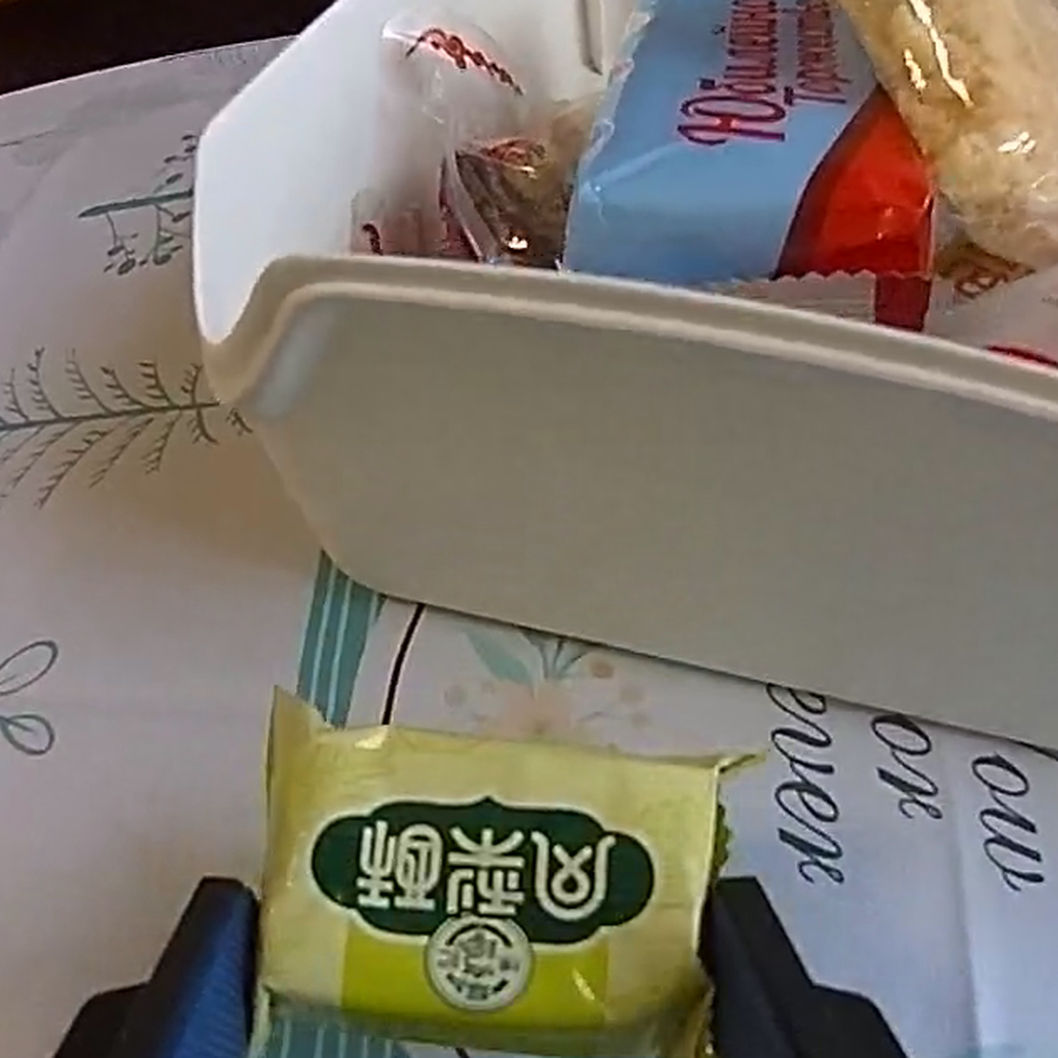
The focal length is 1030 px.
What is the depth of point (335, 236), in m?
0.186
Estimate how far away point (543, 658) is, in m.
0.191
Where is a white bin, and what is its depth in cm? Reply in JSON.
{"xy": [710, 481], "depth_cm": 13.3}
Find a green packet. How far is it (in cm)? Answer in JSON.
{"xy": [451, 888], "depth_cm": 11.1}
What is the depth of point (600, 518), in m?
0.149
